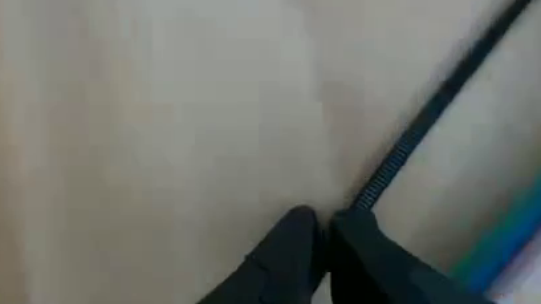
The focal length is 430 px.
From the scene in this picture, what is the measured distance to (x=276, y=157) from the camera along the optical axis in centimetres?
10.9

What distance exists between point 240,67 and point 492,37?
61 millimetres

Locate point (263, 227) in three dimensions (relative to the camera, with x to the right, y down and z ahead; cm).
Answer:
(-0.2, 1.9, 11.0)

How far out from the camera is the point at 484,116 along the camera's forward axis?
101 millimetres

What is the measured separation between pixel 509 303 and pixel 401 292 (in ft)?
0.183

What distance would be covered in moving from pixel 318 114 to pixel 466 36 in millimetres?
39

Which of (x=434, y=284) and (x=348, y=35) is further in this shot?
(x=348, y=35)

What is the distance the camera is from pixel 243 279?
0.066 m

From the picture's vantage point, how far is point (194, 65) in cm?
11.2

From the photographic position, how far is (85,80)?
4.61 inches

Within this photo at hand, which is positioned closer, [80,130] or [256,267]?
[256,267]

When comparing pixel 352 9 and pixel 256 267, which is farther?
pixel 352 9

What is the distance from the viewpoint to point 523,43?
99 mm

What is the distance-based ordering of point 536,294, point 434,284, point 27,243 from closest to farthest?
point 434,284
point 536,294
point 27,243

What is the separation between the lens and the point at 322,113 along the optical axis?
0.351 feet

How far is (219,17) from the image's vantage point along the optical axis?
11.1 cm

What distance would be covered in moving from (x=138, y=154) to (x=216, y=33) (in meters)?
0.038

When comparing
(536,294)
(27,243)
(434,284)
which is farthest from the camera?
(27,243)

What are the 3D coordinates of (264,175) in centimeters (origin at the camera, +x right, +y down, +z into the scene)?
(-0.1, 0.6, 11.0)

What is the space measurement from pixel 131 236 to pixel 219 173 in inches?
1.18

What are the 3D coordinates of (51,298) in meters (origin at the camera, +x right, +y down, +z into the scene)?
(-0.061, 0.041, 0.121)

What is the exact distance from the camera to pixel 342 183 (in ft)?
0.349
